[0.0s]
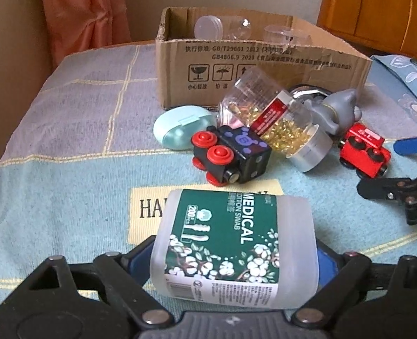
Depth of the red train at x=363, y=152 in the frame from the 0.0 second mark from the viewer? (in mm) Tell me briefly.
Approximately 207 mm.

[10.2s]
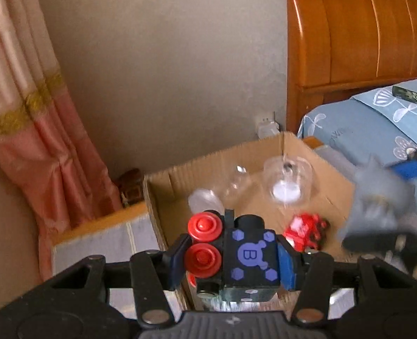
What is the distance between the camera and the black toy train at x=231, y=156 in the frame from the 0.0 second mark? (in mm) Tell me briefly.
I'd estimate 193 mm.

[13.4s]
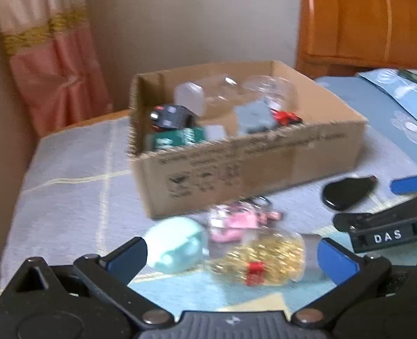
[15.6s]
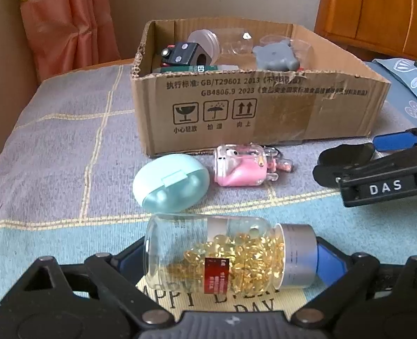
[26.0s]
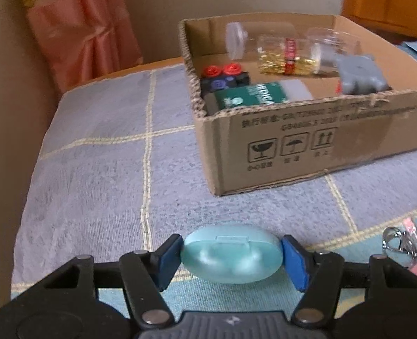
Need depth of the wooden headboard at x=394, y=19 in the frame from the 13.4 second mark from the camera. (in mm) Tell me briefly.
Maybe 709 mm.

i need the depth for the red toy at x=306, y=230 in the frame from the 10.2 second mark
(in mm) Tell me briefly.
About 299 mm.

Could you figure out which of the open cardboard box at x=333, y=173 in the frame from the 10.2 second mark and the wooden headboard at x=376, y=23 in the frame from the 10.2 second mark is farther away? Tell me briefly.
Looks like the wooden headboard.

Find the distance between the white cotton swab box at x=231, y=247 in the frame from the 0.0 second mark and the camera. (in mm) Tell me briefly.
118 mm or so.

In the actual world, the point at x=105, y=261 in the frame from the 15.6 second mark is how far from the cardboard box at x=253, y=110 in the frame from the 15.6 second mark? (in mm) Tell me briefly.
Around 166 mm.

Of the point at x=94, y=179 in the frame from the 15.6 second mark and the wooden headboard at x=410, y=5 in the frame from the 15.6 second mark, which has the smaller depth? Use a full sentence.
The point at x=94, y=179 in the frame from the 15.6 second mark is closer.

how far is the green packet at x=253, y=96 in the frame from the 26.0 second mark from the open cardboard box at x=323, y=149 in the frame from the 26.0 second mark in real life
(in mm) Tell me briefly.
roughly 68 mm

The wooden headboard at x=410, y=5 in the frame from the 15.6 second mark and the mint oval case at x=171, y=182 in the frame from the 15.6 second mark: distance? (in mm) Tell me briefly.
I'd say 1090 mm.

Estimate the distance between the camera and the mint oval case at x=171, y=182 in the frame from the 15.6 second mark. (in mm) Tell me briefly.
Around 188 mm.

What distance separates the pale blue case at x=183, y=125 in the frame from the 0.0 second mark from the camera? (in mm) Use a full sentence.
The camera is 229 mm from the pale blue case at x=183, y=125 in the frame from the 0.0 second mark.

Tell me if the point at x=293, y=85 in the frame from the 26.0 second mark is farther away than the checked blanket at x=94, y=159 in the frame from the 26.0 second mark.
no

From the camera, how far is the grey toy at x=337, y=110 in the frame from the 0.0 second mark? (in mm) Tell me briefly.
It's roughly 233 mm from the lens.

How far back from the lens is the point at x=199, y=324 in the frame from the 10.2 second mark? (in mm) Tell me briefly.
It's 56 mm away.

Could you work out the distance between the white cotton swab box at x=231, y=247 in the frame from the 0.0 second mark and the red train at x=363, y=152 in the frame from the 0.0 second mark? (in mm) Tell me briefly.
About 166 mm.

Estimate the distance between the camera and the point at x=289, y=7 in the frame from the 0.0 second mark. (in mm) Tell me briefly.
I'd say 854 mm.

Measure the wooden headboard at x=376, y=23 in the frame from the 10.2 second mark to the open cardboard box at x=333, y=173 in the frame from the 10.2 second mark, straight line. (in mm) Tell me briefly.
807 mm or so.

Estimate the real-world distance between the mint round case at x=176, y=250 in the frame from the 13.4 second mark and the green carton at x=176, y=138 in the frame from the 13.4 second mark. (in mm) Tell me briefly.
Looks like 113 mm.

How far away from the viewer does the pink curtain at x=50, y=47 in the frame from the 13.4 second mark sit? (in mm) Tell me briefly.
Around 493 mm.

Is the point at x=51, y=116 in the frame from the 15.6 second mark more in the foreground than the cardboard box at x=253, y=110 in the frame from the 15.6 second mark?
no

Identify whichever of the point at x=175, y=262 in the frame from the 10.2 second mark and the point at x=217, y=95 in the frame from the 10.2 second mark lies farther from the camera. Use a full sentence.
It's the point at x=217, y=95 in the frame from the 10.2 second mark.

